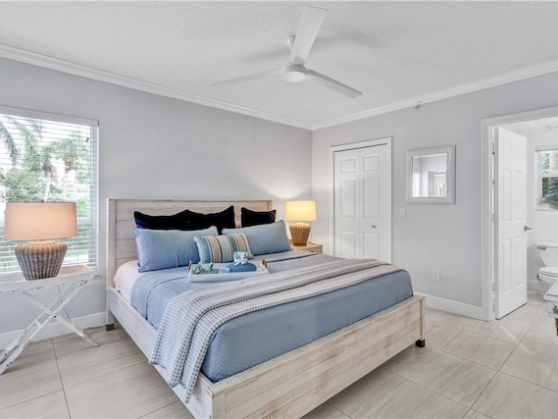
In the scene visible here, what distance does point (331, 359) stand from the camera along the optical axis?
1743mm

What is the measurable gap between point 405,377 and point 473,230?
184 cm

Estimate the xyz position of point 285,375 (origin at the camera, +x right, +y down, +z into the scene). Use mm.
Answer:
(34, 832, 1519)

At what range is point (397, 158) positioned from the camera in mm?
3796

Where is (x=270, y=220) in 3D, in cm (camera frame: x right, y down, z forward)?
(-11, 13, 373)

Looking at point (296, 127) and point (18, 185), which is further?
point (296, 127)

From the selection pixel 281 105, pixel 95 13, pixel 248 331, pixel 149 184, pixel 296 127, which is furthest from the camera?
pixel 296 127

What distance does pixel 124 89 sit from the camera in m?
3.02

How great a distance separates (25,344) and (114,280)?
0.77 meters

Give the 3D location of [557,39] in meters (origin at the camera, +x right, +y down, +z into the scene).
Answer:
(2.10, -1.28, 2.30)

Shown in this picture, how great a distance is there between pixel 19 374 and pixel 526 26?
428 centimetres

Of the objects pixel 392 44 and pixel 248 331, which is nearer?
pixel 248 331

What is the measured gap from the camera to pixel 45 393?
1.89m

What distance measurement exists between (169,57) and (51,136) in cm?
127

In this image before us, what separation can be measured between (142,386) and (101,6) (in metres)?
2.45

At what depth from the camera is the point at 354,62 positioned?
2.66m

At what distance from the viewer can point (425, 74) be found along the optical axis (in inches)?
115

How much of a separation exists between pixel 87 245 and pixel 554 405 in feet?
12.2

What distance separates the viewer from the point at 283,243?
3.29 m

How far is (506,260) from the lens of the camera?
10.7 feet

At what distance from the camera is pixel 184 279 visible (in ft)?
7.04

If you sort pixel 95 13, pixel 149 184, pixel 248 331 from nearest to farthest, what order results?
pixel 248 331 → pixel 95 13 → pixel 149 184

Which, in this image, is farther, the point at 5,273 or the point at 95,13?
the point at 5,273
